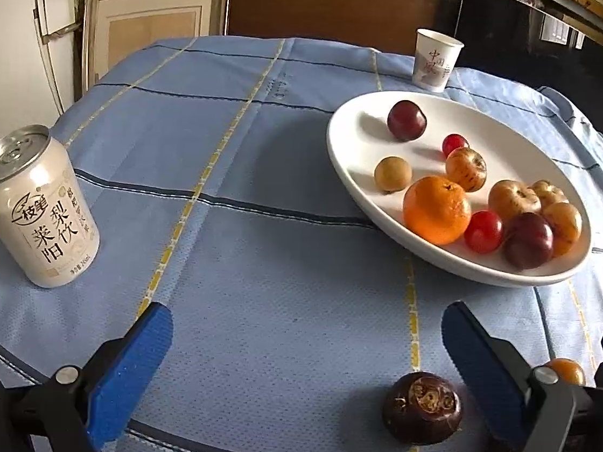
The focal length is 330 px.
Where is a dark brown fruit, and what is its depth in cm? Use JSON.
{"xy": [422, 407], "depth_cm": 12.9}
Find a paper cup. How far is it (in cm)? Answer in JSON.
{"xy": [438, 59], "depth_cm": 41.3}
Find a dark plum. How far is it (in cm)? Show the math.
Position in the image: (407, 120)
Endpoints: (392, 105), (419, 137)
Span in pixels = √((419 - 392)² + (137 - 105)²) = 42 px
True span ≈ 4.0 cm
Distance = focal length × true span / span in pixels = 330 × 4.0 / 42 = 31.4 cm
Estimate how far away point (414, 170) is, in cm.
28.7
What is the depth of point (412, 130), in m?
0.30
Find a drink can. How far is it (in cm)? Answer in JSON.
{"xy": [38, 207], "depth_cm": 13.2}
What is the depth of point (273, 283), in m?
0.20
